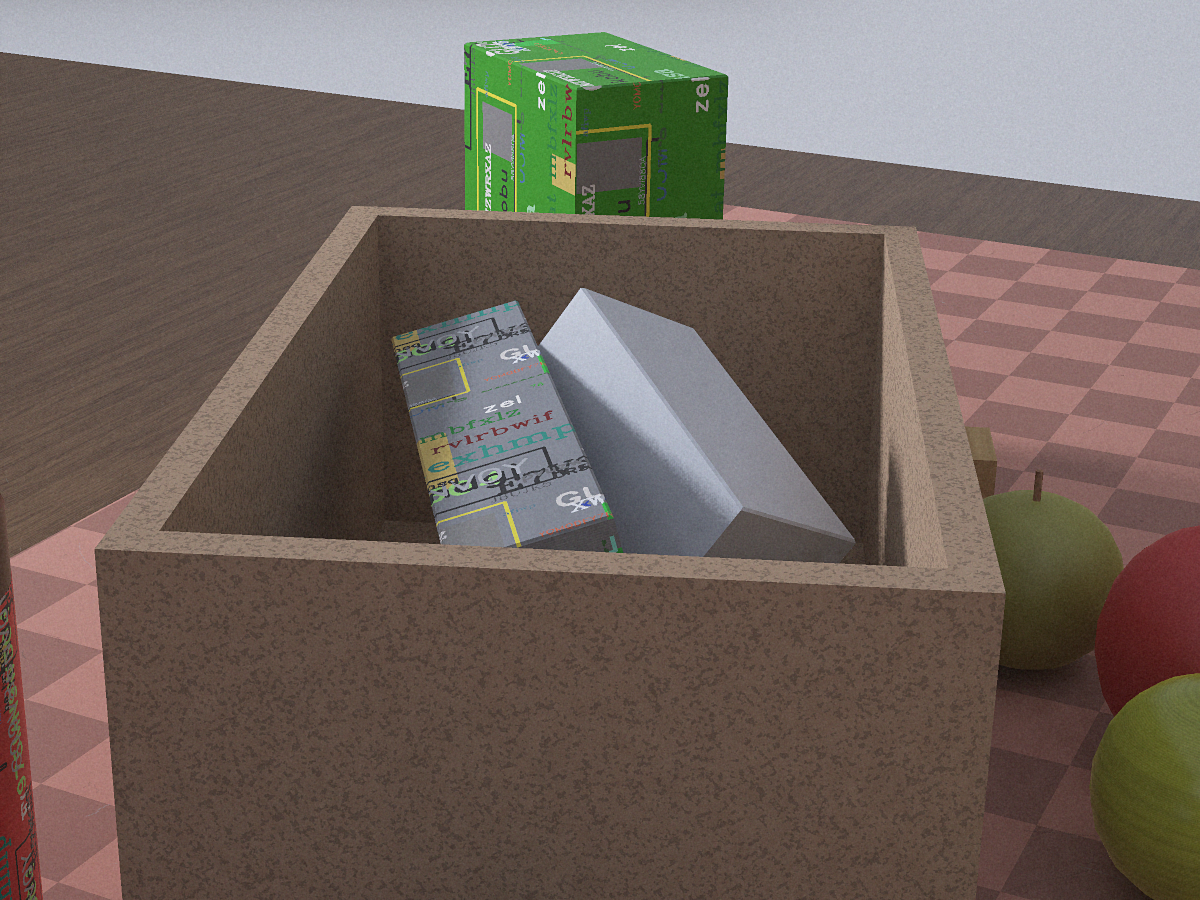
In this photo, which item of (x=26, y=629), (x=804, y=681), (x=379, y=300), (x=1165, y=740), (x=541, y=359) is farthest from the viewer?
(x=379, y=300)

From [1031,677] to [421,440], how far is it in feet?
0.720

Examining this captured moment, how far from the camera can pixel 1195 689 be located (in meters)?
0.530

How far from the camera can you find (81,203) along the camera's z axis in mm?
4689

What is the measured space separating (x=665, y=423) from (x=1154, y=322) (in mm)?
501

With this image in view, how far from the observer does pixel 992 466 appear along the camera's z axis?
0.748m

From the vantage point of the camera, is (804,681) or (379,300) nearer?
(804,681)

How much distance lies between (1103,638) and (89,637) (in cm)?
32.5

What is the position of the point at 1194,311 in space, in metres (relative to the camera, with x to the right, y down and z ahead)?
(0.300, -0.070, 1.035)

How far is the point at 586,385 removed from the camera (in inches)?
24.32

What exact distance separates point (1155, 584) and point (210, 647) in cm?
27.4

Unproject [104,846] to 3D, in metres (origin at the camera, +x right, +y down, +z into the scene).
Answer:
(-0.136, 0.108, 0.562)

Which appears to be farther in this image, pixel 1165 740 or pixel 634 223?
pixel 634 223

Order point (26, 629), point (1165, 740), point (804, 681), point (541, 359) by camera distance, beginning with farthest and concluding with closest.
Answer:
point (26, 629)
point (541, 359)
point (1165, 740)
point (804, 681)

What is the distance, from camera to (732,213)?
3.930 feet

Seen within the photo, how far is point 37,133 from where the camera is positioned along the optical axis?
533.5 centimetres

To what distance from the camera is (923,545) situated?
0.514m

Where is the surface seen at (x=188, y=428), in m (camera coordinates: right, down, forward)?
(-0.105, -0.005, 0.525)

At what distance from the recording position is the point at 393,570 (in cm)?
45.1

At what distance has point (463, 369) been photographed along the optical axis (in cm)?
62.8

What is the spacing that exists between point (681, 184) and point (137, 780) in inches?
14.91

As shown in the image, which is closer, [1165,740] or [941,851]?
[941,851]

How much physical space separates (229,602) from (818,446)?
0.328 m
